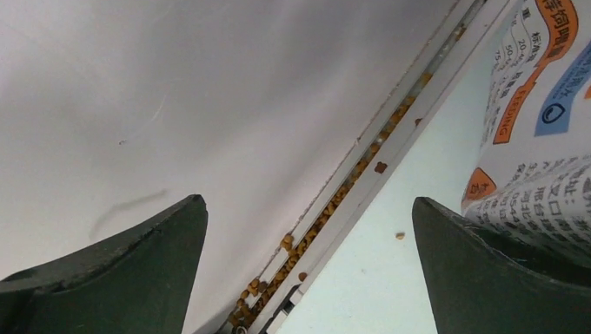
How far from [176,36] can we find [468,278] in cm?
12.2

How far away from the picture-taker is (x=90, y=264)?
3.34 inches

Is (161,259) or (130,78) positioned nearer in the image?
(161,259)

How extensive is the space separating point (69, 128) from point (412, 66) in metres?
0.25

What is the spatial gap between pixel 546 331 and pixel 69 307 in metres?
0.09

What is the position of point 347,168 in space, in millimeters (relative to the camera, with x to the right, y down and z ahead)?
(42, 1, 304)

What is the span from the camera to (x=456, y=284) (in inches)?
4.09

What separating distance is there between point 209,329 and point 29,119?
24.2 centimetres

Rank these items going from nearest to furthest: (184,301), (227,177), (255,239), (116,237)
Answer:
(116,237), (184,301), (227,177), (255,239)

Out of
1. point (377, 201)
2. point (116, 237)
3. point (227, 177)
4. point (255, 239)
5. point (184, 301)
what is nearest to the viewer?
point (116, 237)

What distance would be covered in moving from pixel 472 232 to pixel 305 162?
0.557 ft

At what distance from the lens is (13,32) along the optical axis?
0.328 ft

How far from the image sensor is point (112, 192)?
0.16 metres

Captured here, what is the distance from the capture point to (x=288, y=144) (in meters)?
0.23

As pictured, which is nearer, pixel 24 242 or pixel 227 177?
pixel 24 242

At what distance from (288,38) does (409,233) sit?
13.5 cm

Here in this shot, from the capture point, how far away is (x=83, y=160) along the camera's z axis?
0.14 meters

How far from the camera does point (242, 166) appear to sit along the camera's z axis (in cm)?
21.2

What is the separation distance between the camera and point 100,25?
0.375 feet

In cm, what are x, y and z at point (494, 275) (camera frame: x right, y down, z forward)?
(4.5, 2.4, 8.2)

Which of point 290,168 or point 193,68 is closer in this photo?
point 193,68

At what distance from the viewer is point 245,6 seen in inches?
5.80

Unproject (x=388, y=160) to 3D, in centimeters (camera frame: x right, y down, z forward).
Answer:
(7.1, -0.5, 28.5)
